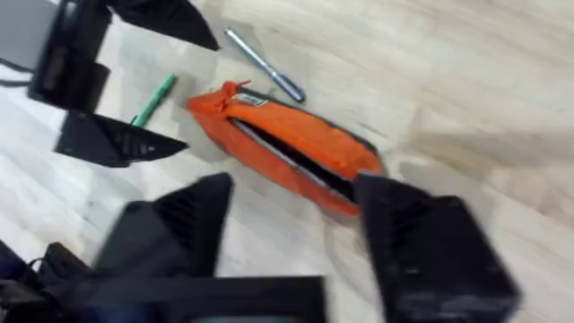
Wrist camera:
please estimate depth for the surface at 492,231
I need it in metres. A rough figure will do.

Depth: 0.34 metres.

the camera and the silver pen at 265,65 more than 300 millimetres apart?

Yes

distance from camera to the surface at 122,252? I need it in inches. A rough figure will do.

I'd say 5 inches.

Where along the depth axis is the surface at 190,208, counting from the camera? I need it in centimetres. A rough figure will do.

I'd estimate 15 centimetres.

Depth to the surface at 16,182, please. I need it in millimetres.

Looks like 556 millimetres.

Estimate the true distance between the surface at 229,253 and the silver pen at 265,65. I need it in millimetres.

~246 millimetres

